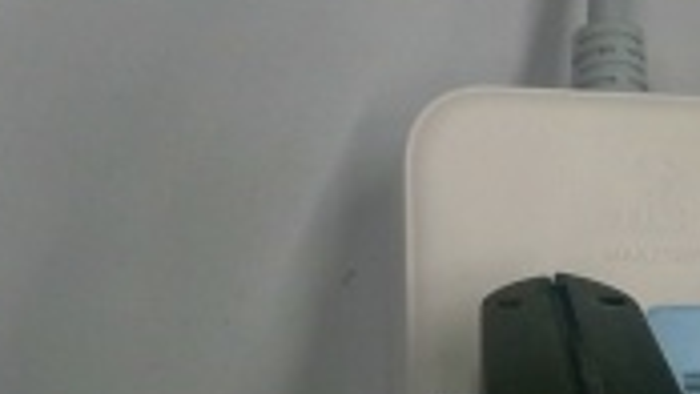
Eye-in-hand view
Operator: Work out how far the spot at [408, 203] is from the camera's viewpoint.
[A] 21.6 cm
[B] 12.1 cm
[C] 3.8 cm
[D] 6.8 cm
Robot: B
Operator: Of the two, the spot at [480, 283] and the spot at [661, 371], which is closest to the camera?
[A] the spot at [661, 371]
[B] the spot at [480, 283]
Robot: A
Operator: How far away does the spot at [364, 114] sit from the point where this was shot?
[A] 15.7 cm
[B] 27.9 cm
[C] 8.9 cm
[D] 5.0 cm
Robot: A
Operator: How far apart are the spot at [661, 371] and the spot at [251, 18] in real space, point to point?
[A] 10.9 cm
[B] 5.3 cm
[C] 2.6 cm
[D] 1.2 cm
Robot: A
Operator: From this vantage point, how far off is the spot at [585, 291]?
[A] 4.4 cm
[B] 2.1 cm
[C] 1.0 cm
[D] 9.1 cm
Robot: D
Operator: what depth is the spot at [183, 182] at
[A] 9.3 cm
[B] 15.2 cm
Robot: B
